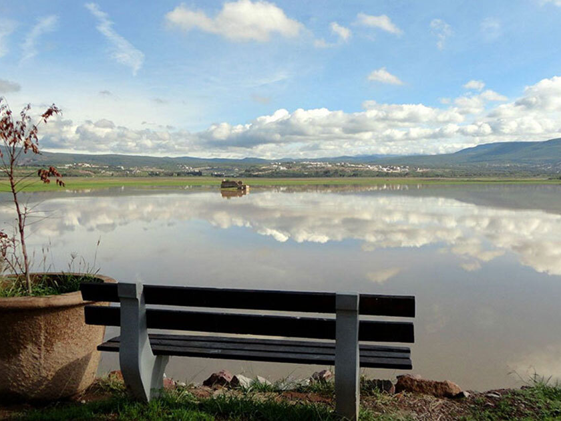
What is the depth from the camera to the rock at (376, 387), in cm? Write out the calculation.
Opposite edges: (361, 385), (394, 387)
True size across the line of sight ≈ 28.8 cm
Apparent size = sqrt((394 - 361)^2 + (387 - 385)^2) = 33 px
Focal length ≈ 550 px
Depth = focal length * true size / apparent size = 550 * 28.8 / 33 = 480.0 cm
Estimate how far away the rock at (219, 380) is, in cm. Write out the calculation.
Opposite edges: (203, 380), (232, 378)
True size across the line of sight ≈ 28.4 cm
Apparent size = sqrt((232 - 203)^2 + (380 - 378)^2) = 29 px
Depth = focal length * true size / apparent size = 550 * 28.4 / 29 = 538.6 cm
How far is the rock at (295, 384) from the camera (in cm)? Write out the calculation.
Opposite edges: (277, 385), (310, 381)
True size across the line of sight ≈ 29.3 cm
Apparent size = sqrt((310 - 277)^2 + (385 - 381)^2) = 33 px
Depth = focal length * true size / apparent size = 550 * 29.3 / 33 = 488.3 cm
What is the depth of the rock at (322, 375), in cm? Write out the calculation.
Opposite edges: (311, 375), (333, 376)
True size across the line of sight ≈ 21.4 cm
Apparent size = sqrt((333 - 311)^2 + (376 - 375)^2) = 22 px
Depth = focal length * true size / apparent size = 550 * 21.4 / 22 = 535.0 cm
